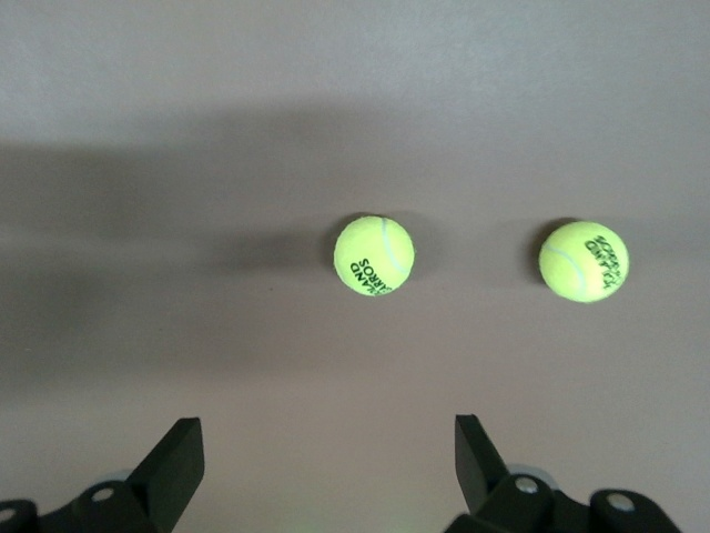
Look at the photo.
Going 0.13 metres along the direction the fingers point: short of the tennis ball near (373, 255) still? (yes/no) Yes.
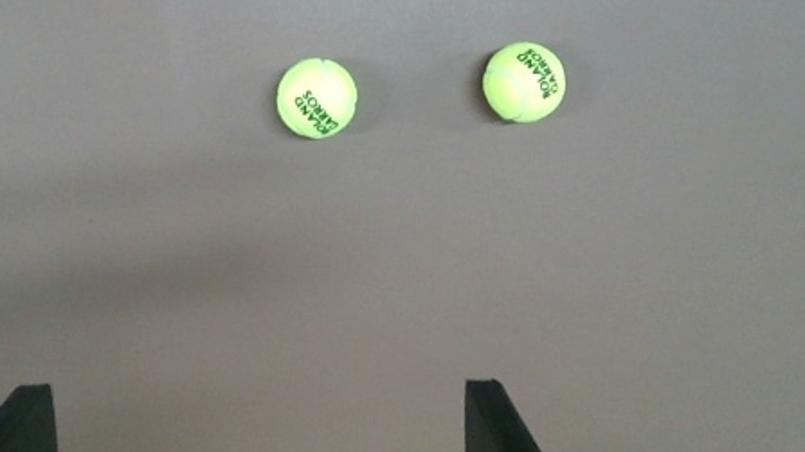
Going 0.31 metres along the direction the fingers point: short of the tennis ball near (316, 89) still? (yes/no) Yes.
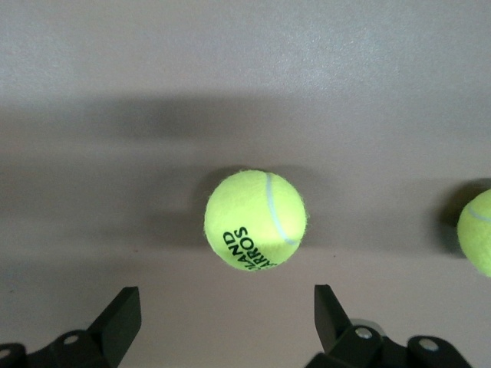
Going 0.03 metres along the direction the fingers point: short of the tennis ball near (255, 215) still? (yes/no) No.
